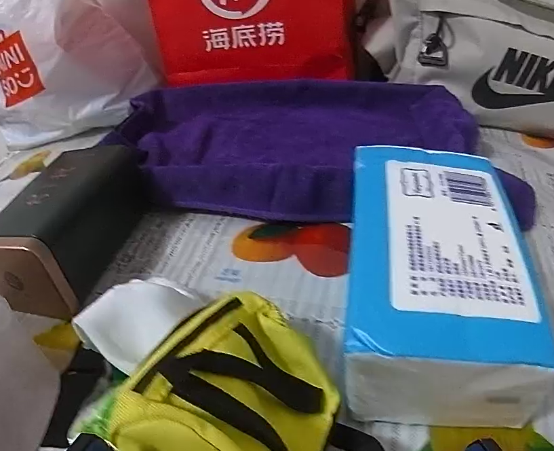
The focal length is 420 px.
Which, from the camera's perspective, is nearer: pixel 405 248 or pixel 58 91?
pixel 405 248

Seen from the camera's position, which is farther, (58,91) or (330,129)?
(58,91)

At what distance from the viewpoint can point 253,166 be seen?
291 millimetres

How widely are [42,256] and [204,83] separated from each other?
34.7 centimetres

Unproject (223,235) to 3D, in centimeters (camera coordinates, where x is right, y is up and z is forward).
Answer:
(-3.8, -0.6, 29.4)

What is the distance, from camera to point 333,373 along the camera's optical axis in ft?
0.64

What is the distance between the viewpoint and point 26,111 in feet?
1.53

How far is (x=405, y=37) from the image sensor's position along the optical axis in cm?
42.7

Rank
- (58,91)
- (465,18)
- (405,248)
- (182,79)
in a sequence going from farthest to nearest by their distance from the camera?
1. (182,79)
2. (58,91)
3. (465,18)
4. (405,248)

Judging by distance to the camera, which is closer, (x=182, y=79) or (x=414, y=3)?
(x=414, y=3)

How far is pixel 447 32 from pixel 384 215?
0.31m

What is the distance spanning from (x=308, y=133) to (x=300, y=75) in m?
0.10

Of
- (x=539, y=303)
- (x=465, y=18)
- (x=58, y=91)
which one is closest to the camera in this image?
(x=539, y=303)

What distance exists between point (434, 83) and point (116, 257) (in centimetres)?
36.2

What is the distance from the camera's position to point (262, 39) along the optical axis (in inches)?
17.66

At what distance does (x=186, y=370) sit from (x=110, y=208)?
0.598 ft

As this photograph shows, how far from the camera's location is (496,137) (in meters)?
0.41

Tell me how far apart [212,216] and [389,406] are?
0.20 metres

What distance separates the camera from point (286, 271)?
0.26 m

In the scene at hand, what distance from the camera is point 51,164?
0.977 ft

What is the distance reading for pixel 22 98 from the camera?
0.45 metres

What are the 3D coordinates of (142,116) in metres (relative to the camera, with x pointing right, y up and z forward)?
(-0.148, 0.127, 0.443)

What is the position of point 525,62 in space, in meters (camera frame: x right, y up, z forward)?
(0.257, 0.190, 0.367)
